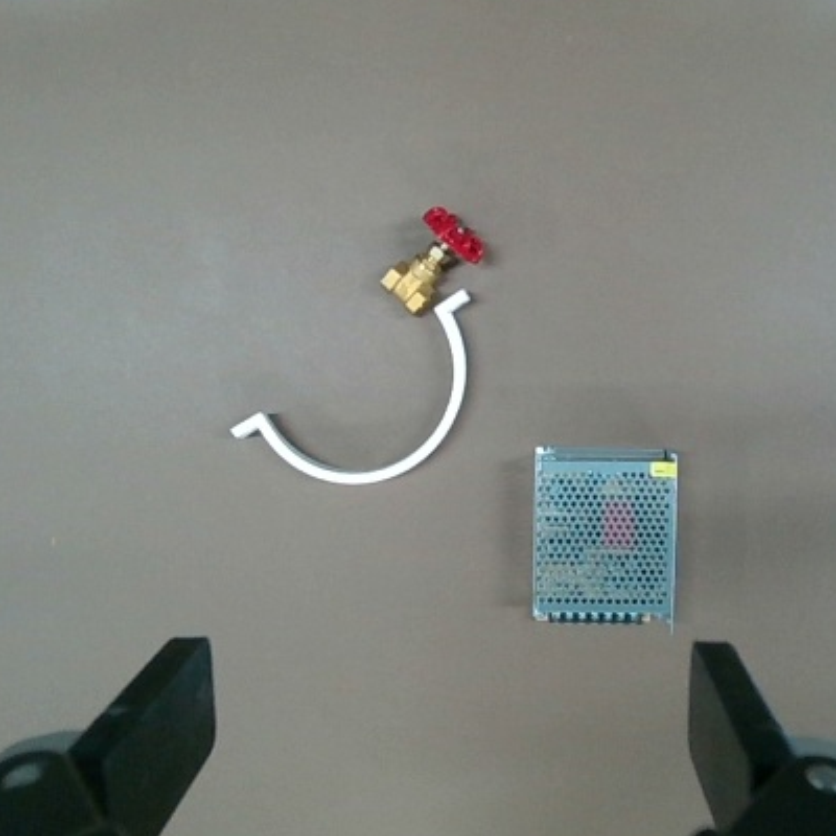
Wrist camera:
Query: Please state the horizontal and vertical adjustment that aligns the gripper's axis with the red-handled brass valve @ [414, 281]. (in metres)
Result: 0.053 meters to the left and 0.095 meters up.
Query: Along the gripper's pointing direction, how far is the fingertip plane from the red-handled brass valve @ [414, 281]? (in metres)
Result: 0.427 meters.
